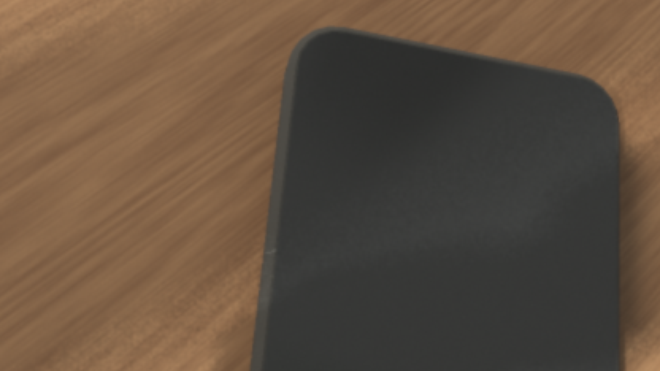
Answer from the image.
How far does the phone at (437, 270) lie from the point of view of this shot? No need to be exact.
about 5 inches
How far does pixel (597, 278) lie from the point of view of this shot? No need to be exact.
about 6 inches
How far does pixel (432, 206) lie from the point of view of this shot? No need to be exact.
about 5 inches
How far does pixel (540, 260) lie from the point of view of this shot? No need to be exact.
about 5 inches
